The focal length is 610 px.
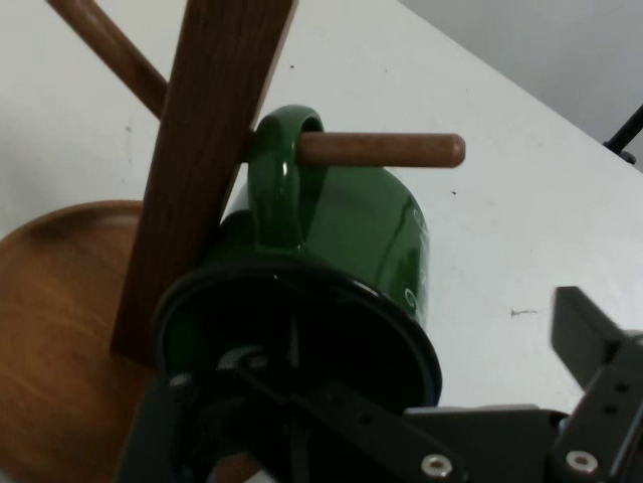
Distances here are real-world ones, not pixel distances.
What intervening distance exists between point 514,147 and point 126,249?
1.130 ft

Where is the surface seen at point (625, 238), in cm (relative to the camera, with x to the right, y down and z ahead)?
(23.8, -0.1, 48.1)

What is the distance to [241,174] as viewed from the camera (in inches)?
14.23

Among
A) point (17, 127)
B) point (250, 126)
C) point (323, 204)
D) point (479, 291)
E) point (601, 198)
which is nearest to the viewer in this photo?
point (250, 126)

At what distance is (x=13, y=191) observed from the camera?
0.976 ft

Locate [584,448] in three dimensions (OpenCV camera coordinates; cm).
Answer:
(4.2, 3.3, 9.7)

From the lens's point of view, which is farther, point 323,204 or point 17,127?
point 17,127

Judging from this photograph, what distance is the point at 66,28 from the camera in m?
0.386

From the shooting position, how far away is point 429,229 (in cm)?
40.0

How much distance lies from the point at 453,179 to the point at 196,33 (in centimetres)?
32.9

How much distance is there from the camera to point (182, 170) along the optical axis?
17.1 cm

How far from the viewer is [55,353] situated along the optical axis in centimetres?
24.2

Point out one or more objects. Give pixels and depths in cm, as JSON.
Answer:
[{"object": "peg", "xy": [382, 150], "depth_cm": 16.1}, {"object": "post", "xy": [205, 171], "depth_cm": 17.0}, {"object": "mug", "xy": [353, 226], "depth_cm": 18.2}]

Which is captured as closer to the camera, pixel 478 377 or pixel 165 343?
pixel 165 343

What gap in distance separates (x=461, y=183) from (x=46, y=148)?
0.276m

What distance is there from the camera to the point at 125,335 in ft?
0.786

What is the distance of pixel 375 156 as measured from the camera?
0.532ft

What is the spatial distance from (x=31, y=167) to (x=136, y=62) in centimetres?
17.5
